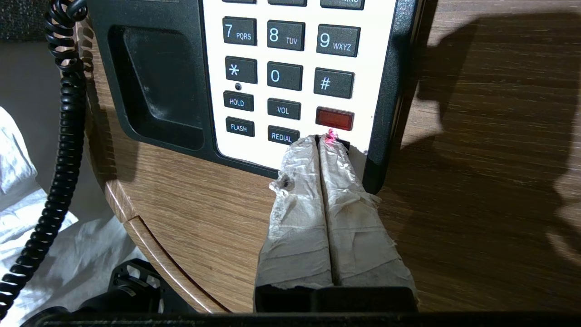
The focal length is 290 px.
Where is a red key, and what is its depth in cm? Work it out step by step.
Position in the image: (334, 119)
Edge pixels: (316, 115), (353, 122)
Apparent size = √((353 - 316)² + (122 - 115)²) = 38 px
Actual size ≈ 1.5 cm
Depth = focal length × actual size / apparent size = 290 × 1.5 / 38 = 11.4 cm
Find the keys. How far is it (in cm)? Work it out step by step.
Position in the image: (283, 77)
Edge pixels: (267, 73), (302, 78)
Apparent size = √((302 - 267)² + (78 - 73)²) = 35 px
Actual size ≈ 1.5 cm
Depth = focal length × actual size / apparent size = 290 × 1.5 / 35 = 12.4 cm
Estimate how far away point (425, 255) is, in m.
0.16
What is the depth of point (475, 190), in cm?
13.6
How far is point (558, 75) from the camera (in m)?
0.11
